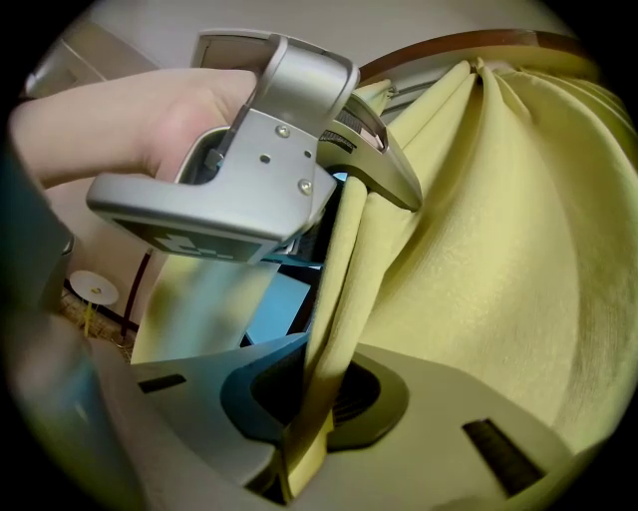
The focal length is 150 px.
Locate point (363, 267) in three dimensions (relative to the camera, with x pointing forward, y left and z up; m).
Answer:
(0.086, -0.025, -0.006)

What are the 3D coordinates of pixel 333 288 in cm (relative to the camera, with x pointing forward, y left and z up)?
(8.5, -0.8, -1.8)

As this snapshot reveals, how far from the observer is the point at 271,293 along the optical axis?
17.81 inches

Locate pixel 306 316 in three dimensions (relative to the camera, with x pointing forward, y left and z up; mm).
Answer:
(314, 30, -128)

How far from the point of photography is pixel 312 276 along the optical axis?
1.213 feet

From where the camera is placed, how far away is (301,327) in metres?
0.306

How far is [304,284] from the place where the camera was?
0.374 metres

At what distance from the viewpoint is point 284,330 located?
0.332 metres

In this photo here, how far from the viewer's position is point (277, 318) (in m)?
0.370

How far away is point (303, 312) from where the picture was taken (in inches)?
12.83

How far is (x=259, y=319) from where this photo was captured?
42.0 cm

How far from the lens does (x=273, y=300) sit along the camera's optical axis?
425mm
